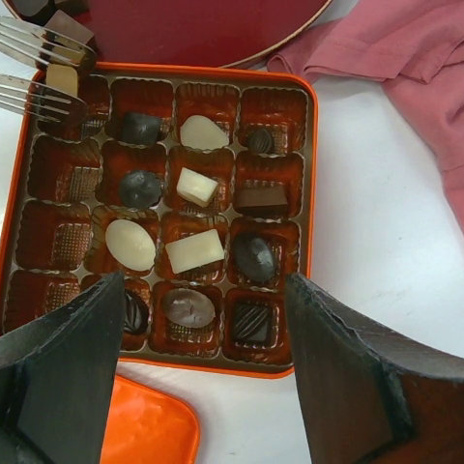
Q: quick one: does the orange gridded tin @ column 74, row 161 move right or left to get to the round dark-red plate @ column 211, row 33?
(a) right
(b) left
A: (a) right
Q: If the gripper were moved 48 cm forward, would its fingertips stop short of the round dark-red plate @ column 211, row 33?
(a) No
(b) Yes
A: (a) No
Q: To get to the round dark-red plate @ column 211, row 33, what vertical direction in the photo does the orange gridded tin @ column 74, row 161 need to move in?
(a) up
(b) down
A: (a) up
